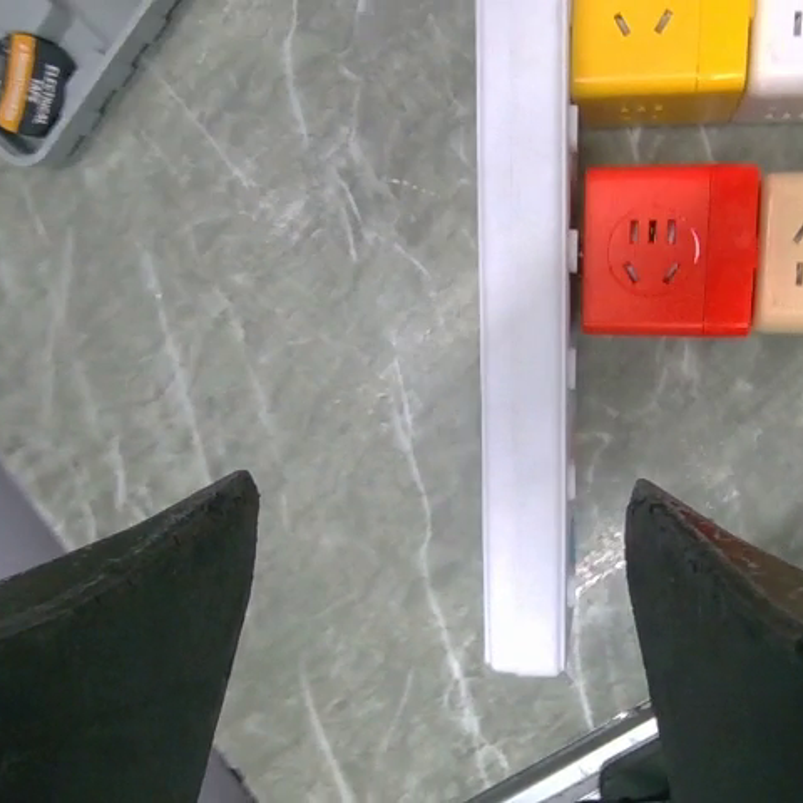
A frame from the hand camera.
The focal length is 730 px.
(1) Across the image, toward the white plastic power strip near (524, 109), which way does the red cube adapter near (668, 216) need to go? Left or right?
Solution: left
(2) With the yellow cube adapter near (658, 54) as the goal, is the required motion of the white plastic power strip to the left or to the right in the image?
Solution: right
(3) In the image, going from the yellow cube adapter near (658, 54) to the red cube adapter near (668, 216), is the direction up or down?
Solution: down
